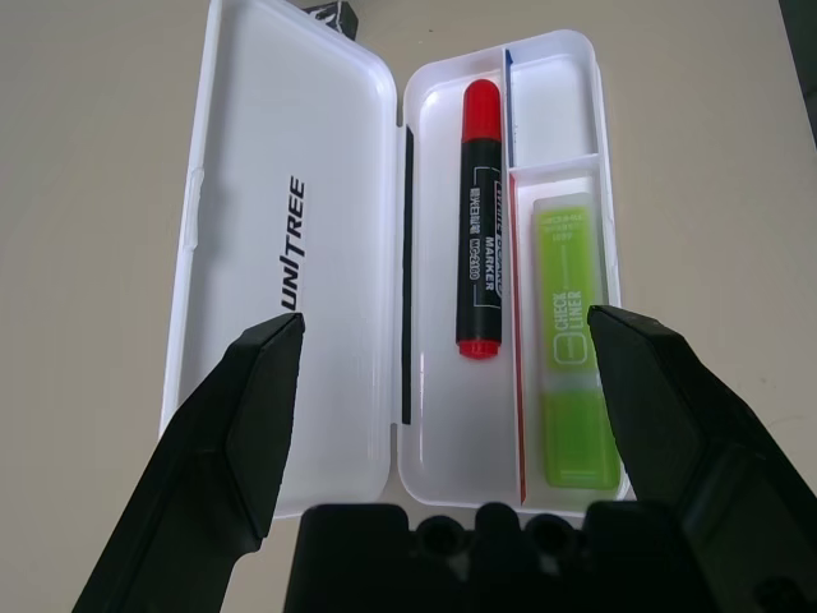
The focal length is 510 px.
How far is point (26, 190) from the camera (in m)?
0.351
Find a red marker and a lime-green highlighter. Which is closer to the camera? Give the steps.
Red marker: at (480, 171), depth ≈ 21.3 cm
Lime-green highlighter: at (580, 446), depth ≈ 17.7 cm
Depths: 17.7 < 21.3
Closer to the camera: lime-green highlighter
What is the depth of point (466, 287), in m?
0.203
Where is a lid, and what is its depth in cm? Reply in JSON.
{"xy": [290, 229], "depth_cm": 19.5}
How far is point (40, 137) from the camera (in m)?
0.359
